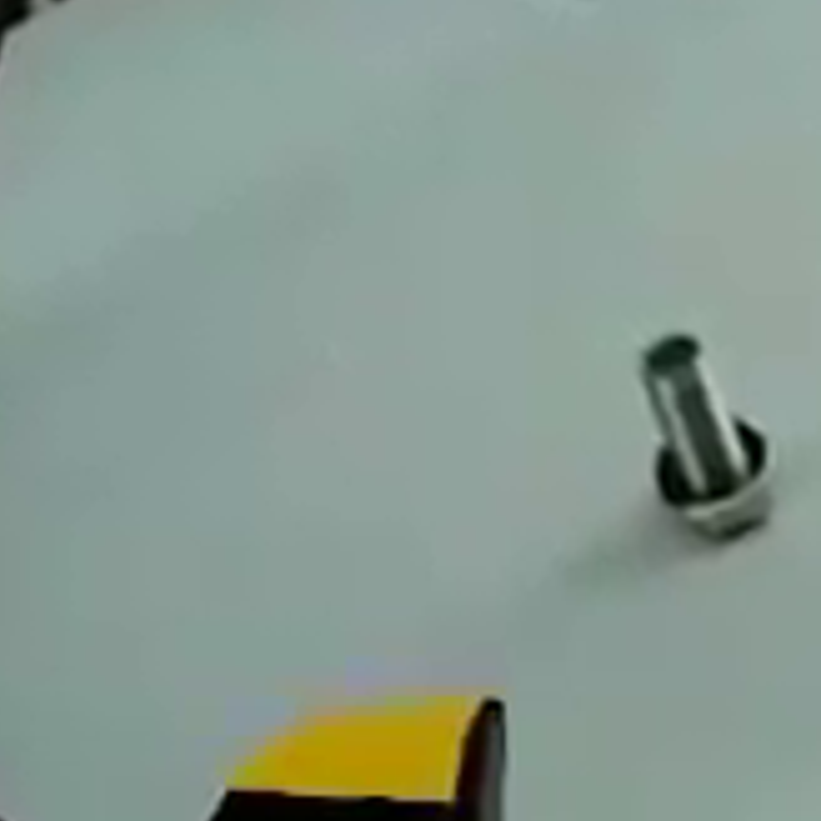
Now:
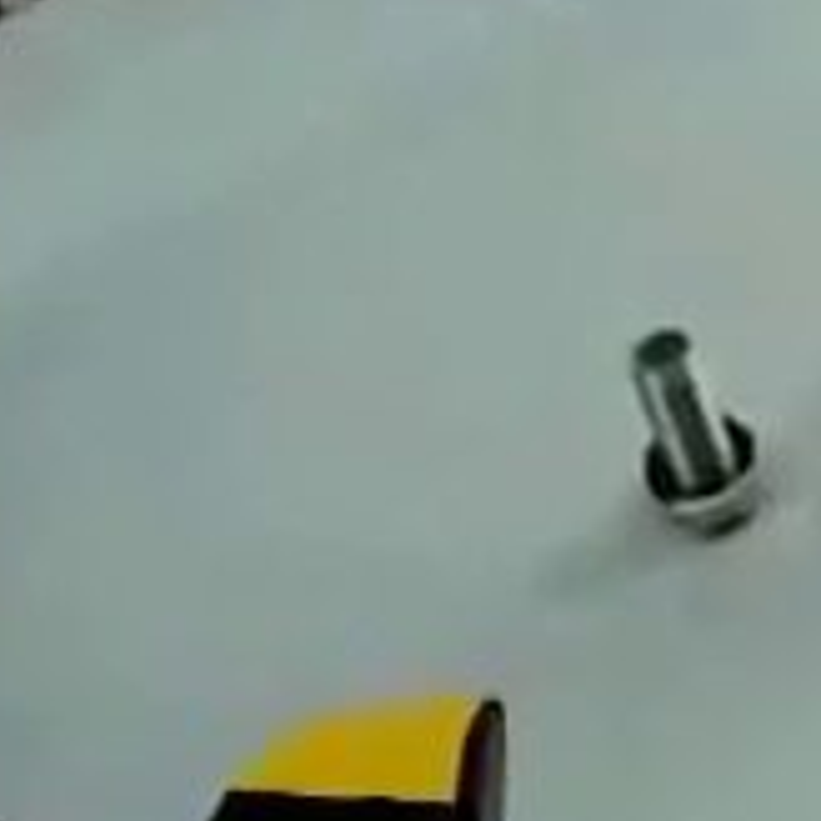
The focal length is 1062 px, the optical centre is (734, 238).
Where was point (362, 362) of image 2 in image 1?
[375, 370]
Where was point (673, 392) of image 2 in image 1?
[684, 397]
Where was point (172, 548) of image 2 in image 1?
[186, 555]
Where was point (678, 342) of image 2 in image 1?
[688, 347]
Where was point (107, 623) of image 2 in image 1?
[122, 630]
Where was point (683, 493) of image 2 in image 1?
[694, 497]
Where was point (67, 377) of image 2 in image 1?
[81, 386]
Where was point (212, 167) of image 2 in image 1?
[225, 176]
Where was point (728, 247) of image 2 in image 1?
[738, 254]
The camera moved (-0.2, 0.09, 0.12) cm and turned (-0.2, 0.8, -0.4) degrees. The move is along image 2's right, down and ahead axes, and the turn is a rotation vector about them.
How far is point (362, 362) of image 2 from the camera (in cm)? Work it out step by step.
Same point in image 1: (375, 370)
Lens distortion: too large to triangulate
Depth ≈ 39.9 cm
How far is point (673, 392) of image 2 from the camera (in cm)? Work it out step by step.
Same point in image 1: (684, 397)
Lens distortion: small
Corrected for the turn = (684, 397) rotated by (0.2, -0.8, 0.4) degrees = (668, 393)
Shift in x = 668 − 673 = -5 px, too small to triangulate
Depth ≈ 28.4 cm
